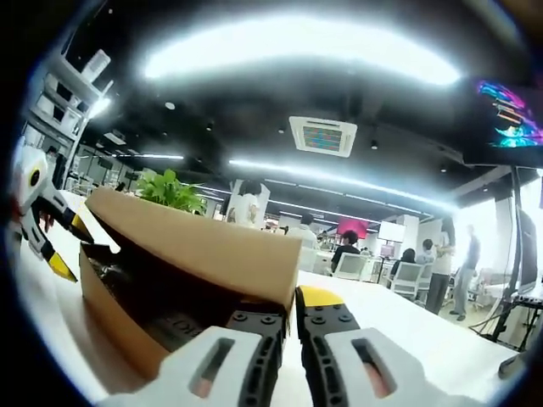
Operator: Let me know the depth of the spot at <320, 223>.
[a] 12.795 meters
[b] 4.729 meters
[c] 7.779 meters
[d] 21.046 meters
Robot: b
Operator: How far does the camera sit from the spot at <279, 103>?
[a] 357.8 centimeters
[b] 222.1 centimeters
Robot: b
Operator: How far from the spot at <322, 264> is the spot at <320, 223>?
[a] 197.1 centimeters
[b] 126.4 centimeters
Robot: a
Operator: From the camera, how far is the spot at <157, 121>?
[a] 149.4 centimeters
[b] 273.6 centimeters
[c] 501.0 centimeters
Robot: b
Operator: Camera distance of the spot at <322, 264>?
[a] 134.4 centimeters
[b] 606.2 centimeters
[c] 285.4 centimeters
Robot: c
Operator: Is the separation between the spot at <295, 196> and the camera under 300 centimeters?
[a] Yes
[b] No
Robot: b
